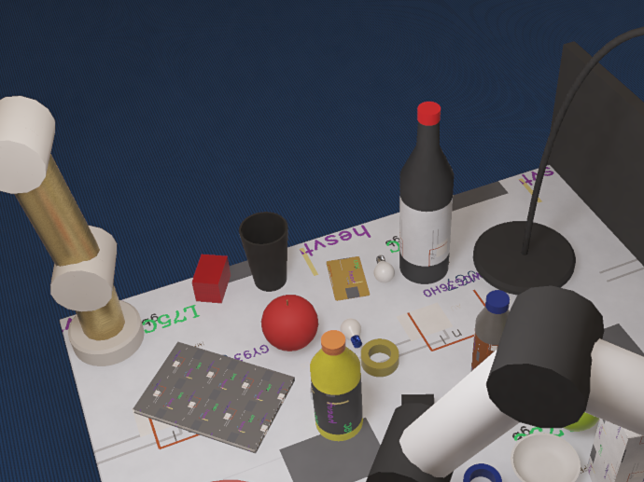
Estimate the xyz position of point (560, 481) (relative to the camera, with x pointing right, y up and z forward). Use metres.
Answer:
(0.298, -0.301, 1.139)

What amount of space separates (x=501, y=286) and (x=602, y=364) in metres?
0.614

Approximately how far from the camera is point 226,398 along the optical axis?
1254 millimetres

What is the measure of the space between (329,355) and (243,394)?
0.200 meters

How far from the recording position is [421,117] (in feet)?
3.985

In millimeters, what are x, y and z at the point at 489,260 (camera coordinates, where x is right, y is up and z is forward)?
(256, -30, 1402)

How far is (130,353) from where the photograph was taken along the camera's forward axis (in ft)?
4.334

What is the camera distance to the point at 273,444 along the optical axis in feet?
3.965

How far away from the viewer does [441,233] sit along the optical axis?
52.47 inches

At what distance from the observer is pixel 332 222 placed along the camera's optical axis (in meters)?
2.840

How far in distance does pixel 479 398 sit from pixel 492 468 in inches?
14.15

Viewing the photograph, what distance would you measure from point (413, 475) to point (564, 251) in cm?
60.8

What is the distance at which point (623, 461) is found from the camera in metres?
1.030

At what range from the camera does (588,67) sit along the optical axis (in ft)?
3.730

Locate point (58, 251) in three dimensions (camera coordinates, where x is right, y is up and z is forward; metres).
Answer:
(-0.338, -0.013, 1.183)

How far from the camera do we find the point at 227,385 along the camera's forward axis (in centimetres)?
127.0
